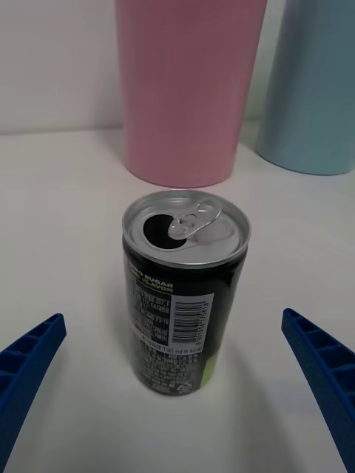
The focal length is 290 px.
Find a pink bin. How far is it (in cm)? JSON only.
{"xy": [188, 88], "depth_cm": 28.9}
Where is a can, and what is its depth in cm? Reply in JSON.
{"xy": [181, 296], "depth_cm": 10.9}
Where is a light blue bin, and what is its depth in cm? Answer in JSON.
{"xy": [313, 88], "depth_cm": 35.3}
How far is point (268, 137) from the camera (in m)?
0.430
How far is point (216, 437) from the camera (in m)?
0.146
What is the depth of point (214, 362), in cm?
15.8
